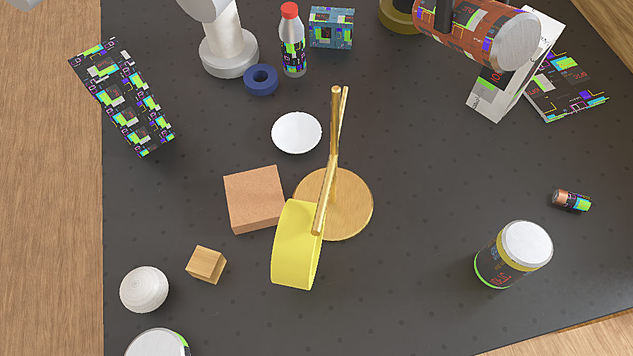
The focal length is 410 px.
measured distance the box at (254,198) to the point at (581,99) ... 64.8 cm
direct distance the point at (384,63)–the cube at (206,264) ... 53.7 cm
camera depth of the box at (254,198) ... 66.8 cm
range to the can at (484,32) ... 35.0 cm
